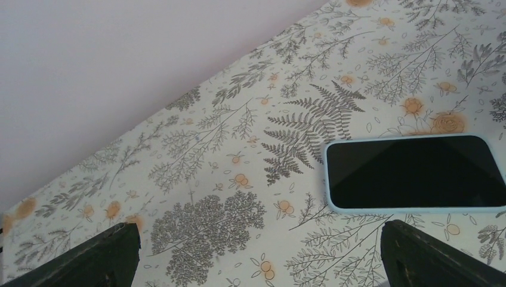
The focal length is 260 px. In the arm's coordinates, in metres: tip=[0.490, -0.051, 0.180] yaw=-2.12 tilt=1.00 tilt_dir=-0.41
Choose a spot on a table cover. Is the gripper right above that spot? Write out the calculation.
Table cover: at (385, 68)
Spot straight below the gripper: (301, 274)
Error right in the picture ≈ 0.127 m
Error up in the picture ≈ 0.227 m
Picture right, in the arm's axes = (cos(yaw), sin(yaw)) = (cos(-2.12), sin(-2.12)) = (-0.522, -0.853)
Picture up, in the arm's axes = (-sin(yaw), cos(yaw)) = (0.853, -0.522)
Move = error right × picture right + error up × picture up = 0.127 × (-0.522, -0.853) + 0.227 × (0.853, -0.522) = (0.127, -0.227) m
New position = tip + move = (0.490, -0.051) + (0.127, -0.227) = (0.617, -0.278) m
Distance to move = √(0.127² + (-0.227)²) = 0.260 m
Lined up (within 0.02 m)? 0.260 ≥ 0.02, so no
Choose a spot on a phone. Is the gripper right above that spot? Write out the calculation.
Phone: at (429, 173)
Spot straight below the gripper: (301, 274)
Error right in the picture ≈ 0.129 m
Error up in the picture ≈ 0.081 m
Picture right, in the arm's axes = (cos(yaw), sin(yaw)) = (cos(-2.12), sin(-2.12)) = (-0.522, -0.853)
Picture up, in the arm's axes = (-sin(yaw), cos(yaw)) = (0.853, -0.522)
Move = error right × picture right + error up × picture up = 0.129 × (-0.522, -0.853) + 0.081 × (0.853, -0.522) = (0.002, -0.152) m
New position = tip + move = (0.490, -0.051) + (0.002, -0.152) = (0.492, -0.203) m
Distance to move = √(0.002² + (-0.152)²) = 0.152 m
Lined up (within 0.02 m)? 0.152 ≥ 0.02, so no
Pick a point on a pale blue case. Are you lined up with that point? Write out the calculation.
Pale blue case: at (413, 209)
Spot straight below the gripper: (301, 274)
Error right in the picture ≈ 0.107 m
Error up in the picture ≈ 0.051 m
Picture right, in the arm's axes = (cos(yaw), sin(yaw)) = (cos(-2.12), sin(-2.12)) = (-0.522, -0.853)
Picture up, in the arm's axes = (-sin(yaw), cos(yaw)) = (0.853, -0.522)
Move = error right × picture right + error up × picture up = 0.107 × (-0.522, -0.853) + 0.051 × (0.853, -0.522) = (-0.012, -0.118) m
New position = tip + move = (0.490, -0.051) + (-0.012, -0.118) = (0.478, -0.169) m
Distance to move = √((-0.012)² + (-0.118)²) = 0.119 m
Lined up (within 0.02 m)? 0.119 ≥ 0.02, so no
